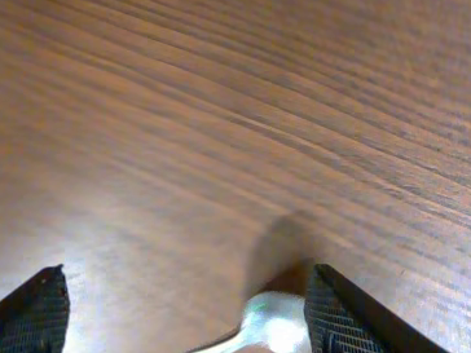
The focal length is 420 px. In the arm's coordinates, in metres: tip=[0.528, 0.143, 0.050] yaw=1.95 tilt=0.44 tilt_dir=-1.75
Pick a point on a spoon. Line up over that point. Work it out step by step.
Spoon: at (273, 323)
Spot straight below the gripper: (244, 207)
Gap right in the image: about 0.012 m
Gap up in the image: about -0.042 m
Image right, in the arm's axes = (cos(yaw), sin(yaw)) = (cos(1.95), sin(1.95)) = (-0.370, 0.929)
Image up, in the arm's axes = (-sin(yaw), cos(yaw)) = (-0.929, -0.370)
Move = gap right * image right + gap up * image up = 0.012 * (-0.370, 0.929) + (-0.042) * (-0.929, -0.370) = (0.035, 0.027) m
Target = tip + move = (0.528, 0.143) + (0.035, 0.027) = (0.563, 0.170) m
Distance to move = sqrt(0.035^2 + 0.027^2) = 0.044 m
Lined up before the move (within 0.02 m)? 0.044 >= 0.02, so no
